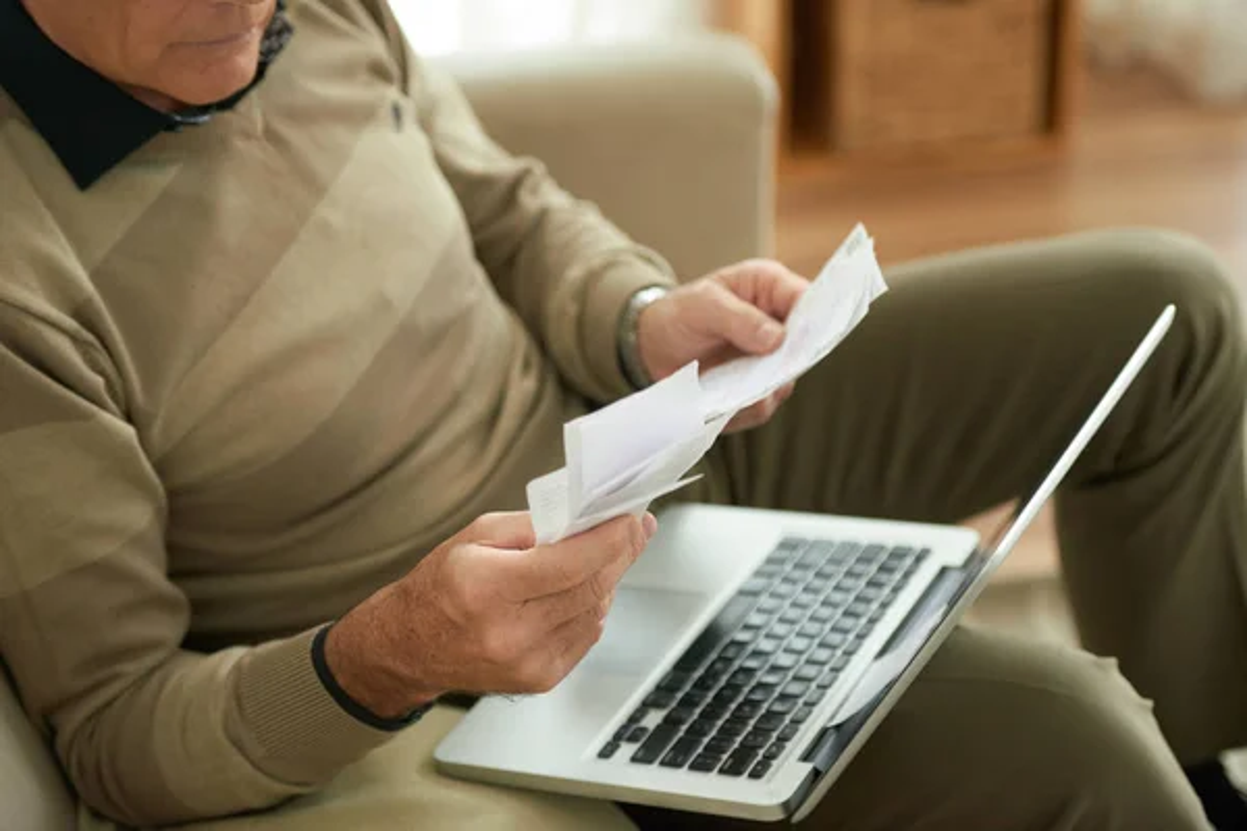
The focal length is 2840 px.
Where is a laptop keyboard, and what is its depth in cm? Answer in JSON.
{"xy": [765, 659], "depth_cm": 141.4}
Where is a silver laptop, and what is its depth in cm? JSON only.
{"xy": [753, 655], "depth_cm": 141.9}
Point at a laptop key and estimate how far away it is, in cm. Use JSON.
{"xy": [715, 634], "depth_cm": 143.8}
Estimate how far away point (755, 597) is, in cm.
146.7
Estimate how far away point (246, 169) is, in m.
1.460
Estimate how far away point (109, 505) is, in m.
1.333
